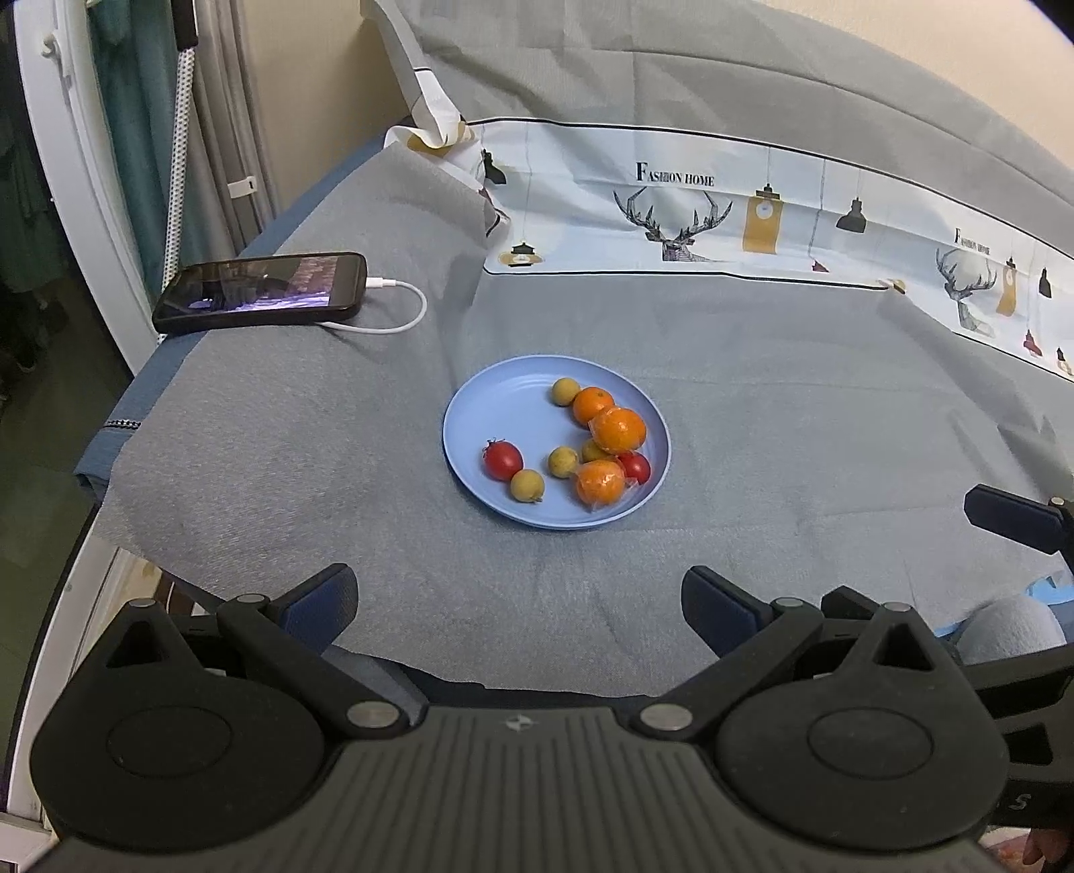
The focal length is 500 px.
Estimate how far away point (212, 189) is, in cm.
66.6
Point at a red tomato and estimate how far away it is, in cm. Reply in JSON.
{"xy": [501, 456], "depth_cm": 40.3}
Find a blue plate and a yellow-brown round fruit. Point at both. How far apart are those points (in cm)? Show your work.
Blue plate: pixel (505, 401), depth ~ 46.6 cm
Yellow-brown round fruit: pixel (527, 483), depth ~ 39.0 cm
Offset in the image plane ~ 7.4 cm
Depth offset = 46.6 - 39.0 = 7.6 cm
Distance = sqrt(offset in the image plane**2 + depth offset**2) = sqrt(7.4**2 + 7.6**2) = 10.6 cm
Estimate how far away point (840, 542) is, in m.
0.381
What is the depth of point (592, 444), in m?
0.417
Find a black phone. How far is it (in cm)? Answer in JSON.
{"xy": [288, 289], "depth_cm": 31.1}
